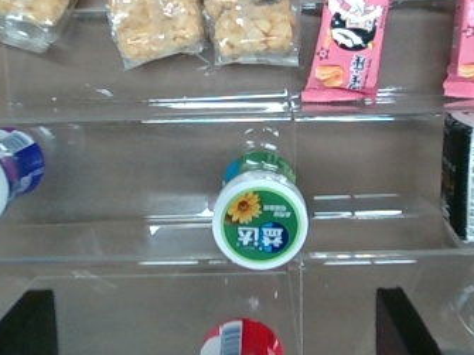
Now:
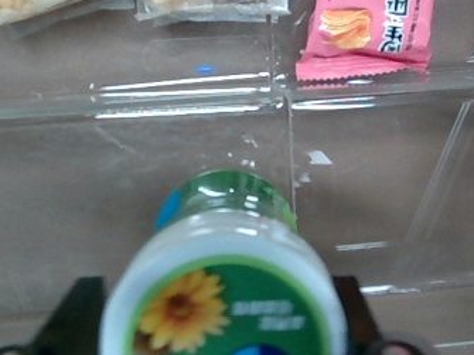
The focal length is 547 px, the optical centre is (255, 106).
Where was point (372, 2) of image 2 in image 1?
[344, 62]
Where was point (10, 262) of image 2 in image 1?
[131, 196]
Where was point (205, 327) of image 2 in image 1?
[252, 214]
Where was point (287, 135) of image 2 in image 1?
[293, 133]
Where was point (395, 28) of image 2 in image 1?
[356, 77]
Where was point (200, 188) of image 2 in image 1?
[247, 161]
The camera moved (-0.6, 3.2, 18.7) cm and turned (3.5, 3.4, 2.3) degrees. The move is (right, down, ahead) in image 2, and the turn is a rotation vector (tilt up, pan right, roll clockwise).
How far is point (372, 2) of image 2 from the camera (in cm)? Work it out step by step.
Same point in image 1: (344, 62)
Lens distortion: small
Corrected for the turn = (344, 62) rotated by (-3.5, -3.4, -2.3) degrees = (310, 93)
Shift in y = 93 - 2 = 91 px
Pixels from centre = 93 - 106 = -13 px
Depth = (focal length * move down - pixels from centre * move ahead) / shift = (547 * 3.2 - (-13) * 18.7) / 91 = (1750.4 - (-243.1)) / 91 = 1993.5 / 91 = 21.9 cm
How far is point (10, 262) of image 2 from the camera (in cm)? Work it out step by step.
Same point in image 1: (131, 196)
Lens distortion: small
Corrected for the turn = (131, 196) rotated by (-3.5, -3.4, -2.3) degrees = (99, 238)
Shift in x = 99 - 10 = 89 px
Pixels from centre = 99 - 255 = -156 px
Depth = (focal length * move right - pixels from centre * move ahead) / shift = (547 * (-0.6) - (-156) * 18.7) / 89 = (-328.2 - (-2917.2)) / 89 = 2589 / 89 = 29.1 cm
